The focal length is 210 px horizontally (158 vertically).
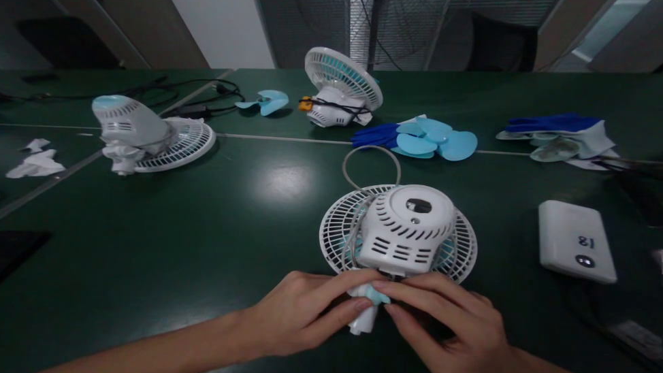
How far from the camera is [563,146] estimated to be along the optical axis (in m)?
0.434

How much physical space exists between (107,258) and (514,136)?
3.550 feet

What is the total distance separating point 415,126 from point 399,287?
1.447 feet

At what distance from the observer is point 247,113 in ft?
2.177

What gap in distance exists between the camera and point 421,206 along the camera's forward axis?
19.5 centimetres

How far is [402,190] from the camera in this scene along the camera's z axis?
20.3cm

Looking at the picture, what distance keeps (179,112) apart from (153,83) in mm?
353

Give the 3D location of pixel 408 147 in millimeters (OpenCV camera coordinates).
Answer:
(163, -107, 453)

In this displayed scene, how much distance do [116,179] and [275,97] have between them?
1.649ft

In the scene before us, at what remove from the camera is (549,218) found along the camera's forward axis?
0.309m

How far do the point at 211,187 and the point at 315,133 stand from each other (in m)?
0.326

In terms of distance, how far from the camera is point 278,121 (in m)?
0.628

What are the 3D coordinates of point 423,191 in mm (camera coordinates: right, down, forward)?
(88, 7, 202)

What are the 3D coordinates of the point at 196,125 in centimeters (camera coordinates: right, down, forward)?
(-32.2, -19.1, 53.2)

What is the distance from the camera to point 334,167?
0.512 metres

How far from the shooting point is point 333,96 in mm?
519

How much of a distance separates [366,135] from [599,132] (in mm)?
463

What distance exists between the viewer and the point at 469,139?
0.466 m
